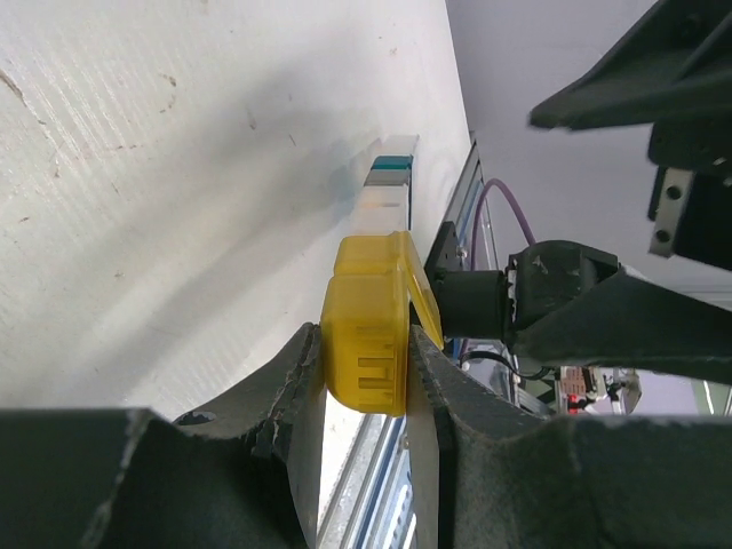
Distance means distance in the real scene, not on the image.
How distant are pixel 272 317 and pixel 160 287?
0.063 m

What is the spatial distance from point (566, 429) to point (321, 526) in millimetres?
247

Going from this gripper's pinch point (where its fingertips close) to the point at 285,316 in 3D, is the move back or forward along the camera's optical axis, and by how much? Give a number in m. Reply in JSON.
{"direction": "forward", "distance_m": 0.065}

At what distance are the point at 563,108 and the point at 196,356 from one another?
0.474 feet

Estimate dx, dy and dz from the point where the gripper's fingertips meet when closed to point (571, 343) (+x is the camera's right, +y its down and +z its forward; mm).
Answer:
(76, 6, 17)

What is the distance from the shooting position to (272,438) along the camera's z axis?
0.060 m

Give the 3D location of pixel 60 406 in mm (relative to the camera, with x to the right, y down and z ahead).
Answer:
(-84, 35, 121)

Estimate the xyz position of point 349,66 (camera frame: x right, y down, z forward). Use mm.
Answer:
(-11, -134, 281)

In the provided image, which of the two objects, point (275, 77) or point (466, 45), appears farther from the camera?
point (466, 45)

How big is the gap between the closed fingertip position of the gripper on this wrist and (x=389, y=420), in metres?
0.205

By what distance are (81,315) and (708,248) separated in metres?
0.234

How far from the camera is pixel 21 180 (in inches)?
4.49

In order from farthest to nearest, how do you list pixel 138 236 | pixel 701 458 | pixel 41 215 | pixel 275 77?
pixel 275 77 > pixel 138 236 > pixel 41 215 > pixel 701 458

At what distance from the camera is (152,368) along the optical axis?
148 millimetres

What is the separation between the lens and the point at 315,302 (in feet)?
0.784

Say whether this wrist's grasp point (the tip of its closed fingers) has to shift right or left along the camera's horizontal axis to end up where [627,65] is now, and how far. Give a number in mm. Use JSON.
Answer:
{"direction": "right", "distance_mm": 81}

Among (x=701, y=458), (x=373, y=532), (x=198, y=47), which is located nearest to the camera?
(x=701, y=458)

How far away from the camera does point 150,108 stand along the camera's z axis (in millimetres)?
149

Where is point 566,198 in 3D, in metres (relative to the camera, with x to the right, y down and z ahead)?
(0.285, -0.115, 0.635)

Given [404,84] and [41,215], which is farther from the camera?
[404,84]

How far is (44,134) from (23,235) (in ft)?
0.092

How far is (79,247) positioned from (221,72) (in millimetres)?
94

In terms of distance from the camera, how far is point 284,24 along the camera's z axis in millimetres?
219

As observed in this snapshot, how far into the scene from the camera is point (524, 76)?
55.2cm

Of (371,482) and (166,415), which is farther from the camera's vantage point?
(371,482)

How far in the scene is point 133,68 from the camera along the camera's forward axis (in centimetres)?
14.4

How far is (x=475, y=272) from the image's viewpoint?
39.9 centimetres
